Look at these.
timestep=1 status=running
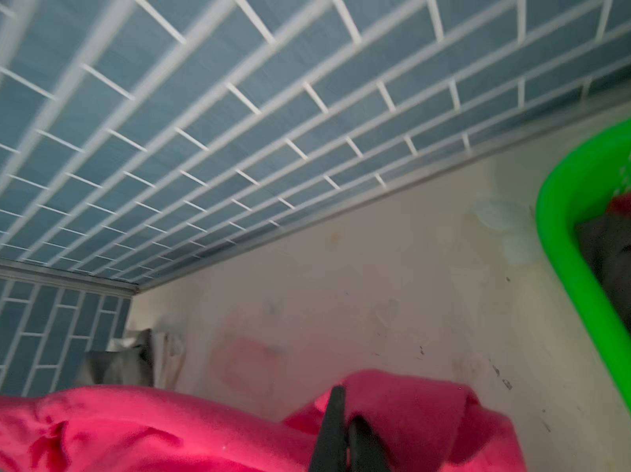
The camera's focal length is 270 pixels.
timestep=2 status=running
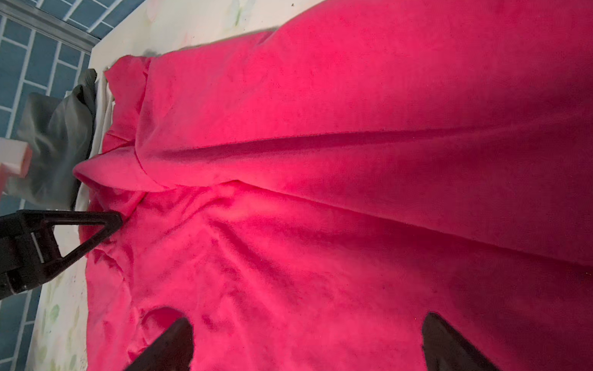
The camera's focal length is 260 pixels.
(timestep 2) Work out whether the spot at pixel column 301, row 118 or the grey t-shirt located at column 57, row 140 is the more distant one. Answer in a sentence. Between the grey t-shirt located at column 57, row 140 and the spot at pixel column 301, row 118, the one that lies farther from the camera is the grey t-shirt located at column 57, row 140.
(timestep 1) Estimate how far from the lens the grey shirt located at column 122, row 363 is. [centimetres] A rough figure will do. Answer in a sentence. The distance from the camera to the grey shirt located at column 122, row 363 comes out to 58 centimeters.
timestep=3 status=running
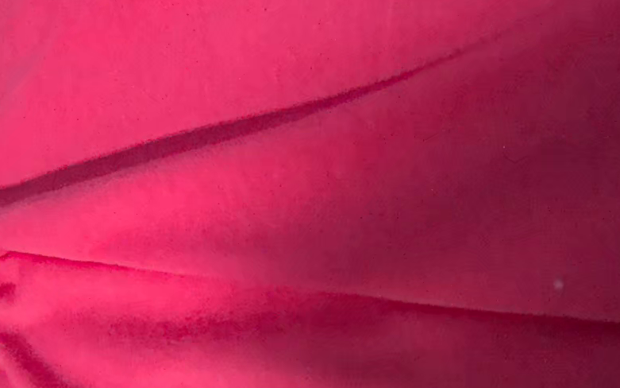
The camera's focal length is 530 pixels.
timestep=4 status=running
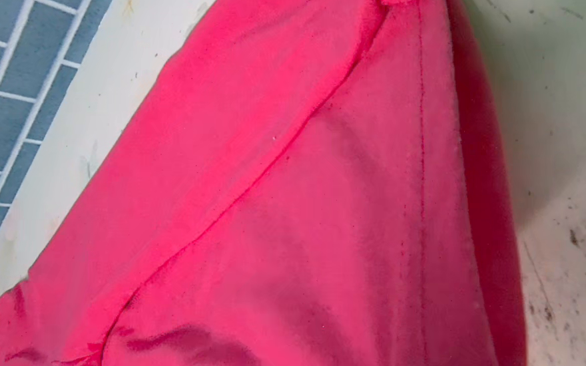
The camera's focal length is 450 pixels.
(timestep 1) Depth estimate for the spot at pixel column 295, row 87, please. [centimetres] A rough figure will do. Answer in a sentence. Seen from the camera, the spot at pixel column 295, row 87 lies at a depth of 28 centimeters.
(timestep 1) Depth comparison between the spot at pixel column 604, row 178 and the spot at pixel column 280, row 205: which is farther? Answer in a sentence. As for the spot at pixel column 604, row 178 and the spot at pixel column 280, row 205, the farther away is the spot at pixel column 280, row 205.
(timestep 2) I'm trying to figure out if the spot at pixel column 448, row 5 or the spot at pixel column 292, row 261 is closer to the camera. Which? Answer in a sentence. Looking at the spot at pixel column 448, row 5 and the spot at pixel column 292, row 261, the camera sits closer to the spot at pixel column 448, row 5.
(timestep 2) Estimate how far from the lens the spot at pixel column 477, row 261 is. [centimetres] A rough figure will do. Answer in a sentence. The distance from the camera to the spot at pixel column 477, row 261 comes out to 10 centimeters.
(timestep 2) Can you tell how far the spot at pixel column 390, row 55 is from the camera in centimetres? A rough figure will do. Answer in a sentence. From where the picture was taken, the spot at pixel column 390, row 55 is about 13 centimeters away.
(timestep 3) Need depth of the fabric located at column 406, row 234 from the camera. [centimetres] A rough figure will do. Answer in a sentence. The camera is separated from the fabric located at column 406, row 234 by 11 centimeters.
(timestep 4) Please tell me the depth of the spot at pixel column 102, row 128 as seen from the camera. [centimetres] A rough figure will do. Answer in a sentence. In camera coordinates, the spot at pixel column 102, row 128 has a depth of 47 centimeters.
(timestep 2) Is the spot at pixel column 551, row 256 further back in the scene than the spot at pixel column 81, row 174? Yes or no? No.
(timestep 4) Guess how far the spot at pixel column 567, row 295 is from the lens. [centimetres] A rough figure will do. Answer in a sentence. Measured from the camera, the spot at pixel column 567, row 295 is 14 centimeters away.
